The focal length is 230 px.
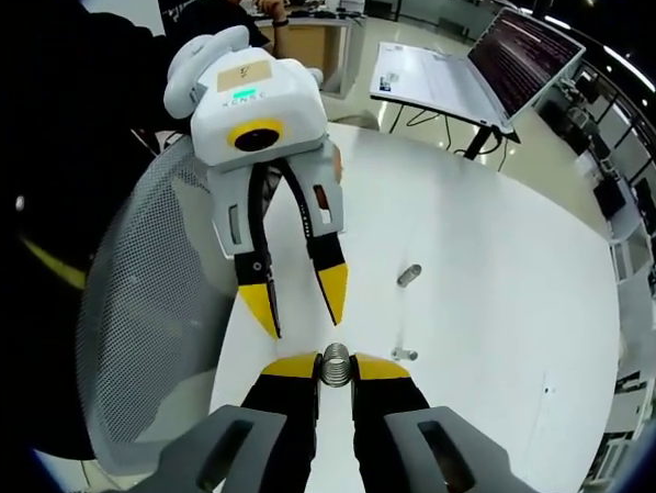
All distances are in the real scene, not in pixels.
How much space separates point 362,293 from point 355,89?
2184mm

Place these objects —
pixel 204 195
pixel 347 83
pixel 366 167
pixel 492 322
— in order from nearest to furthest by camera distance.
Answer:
1. pixel 204 195
2. pixel 492 322
3. pixel 366 167
4. pixel 347 83

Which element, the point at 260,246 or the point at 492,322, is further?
the point at 492,322

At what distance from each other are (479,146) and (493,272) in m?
0.402

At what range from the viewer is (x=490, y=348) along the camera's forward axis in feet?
0.898

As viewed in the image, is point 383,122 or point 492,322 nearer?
point 492,322

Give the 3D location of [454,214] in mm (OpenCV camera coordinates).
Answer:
(227, -59, 371)

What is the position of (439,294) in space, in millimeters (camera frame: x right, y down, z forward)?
(164, 71, 311)

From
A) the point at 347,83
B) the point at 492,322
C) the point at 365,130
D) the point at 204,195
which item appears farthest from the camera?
the point at 347,83

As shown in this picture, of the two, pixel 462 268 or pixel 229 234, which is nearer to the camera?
pixel 229 234

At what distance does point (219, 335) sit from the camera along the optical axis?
12.32 inches

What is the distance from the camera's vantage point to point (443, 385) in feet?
0.834

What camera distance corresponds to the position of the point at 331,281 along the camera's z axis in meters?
0.158

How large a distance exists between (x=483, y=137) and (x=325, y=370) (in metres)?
0.674

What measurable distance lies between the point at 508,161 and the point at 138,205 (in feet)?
8.233

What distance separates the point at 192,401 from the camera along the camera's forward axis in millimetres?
232

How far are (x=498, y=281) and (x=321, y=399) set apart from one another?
339mm

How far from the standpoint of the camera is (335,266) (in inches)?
6.17

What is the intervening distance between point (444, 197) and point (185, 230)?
421 millimetres

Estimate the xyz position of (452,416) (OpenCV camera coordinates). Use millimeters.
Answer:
(37, 50, 48)

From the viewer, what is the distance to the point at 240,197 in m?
0.145

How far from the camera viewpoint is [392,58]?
1.212 feet

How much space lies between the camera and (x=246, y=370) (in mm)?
260
